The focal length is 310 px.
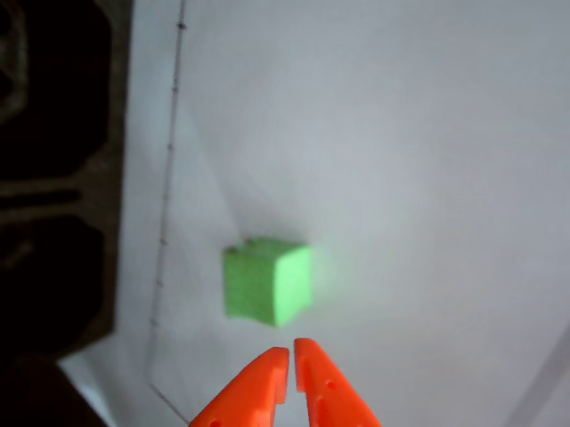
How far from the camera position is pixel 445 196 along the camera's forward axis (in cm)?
13.3

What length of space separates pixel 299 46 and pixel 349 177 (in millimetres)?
70

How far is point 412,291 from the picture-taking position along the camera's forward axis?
0.149 m

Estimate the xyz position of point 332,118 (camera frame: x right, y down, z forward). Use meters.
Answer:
(0.024, -0.049, 0.152)

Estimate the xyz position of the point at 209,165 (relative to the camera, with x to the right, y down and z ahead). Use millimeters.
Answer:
(-47, -34, 197)

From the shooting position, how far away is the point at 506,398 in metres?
0.134

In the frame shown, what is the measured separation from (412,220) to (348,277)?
45 millimetres

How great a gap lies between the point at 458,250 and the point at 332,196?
0.062 metres

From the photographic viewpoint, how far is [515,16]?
0.105 metres

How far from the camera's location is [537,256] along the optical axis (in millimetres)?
119

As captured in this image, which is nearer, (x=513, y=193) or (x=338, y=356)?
(x=513, y=193)

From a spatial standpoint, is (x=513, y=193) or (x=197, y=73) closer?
(x=513, y=193)

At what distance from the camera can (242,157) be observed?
0.184 metres

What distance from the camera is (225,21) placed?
6.75 inches

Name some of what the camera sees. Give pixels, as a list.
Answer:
- block [265,283]

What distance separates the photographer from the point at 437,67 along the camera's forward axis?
12.5cm

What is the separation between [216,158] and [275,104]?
0.052 meters
